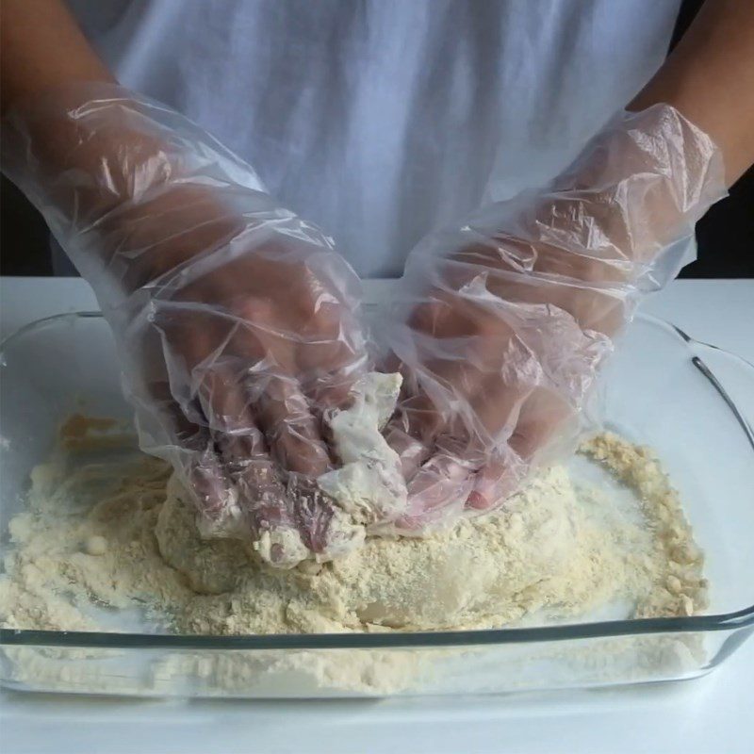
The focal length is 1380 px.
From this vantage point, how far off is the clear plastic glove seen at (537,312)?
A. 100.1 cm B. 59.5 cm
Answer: B
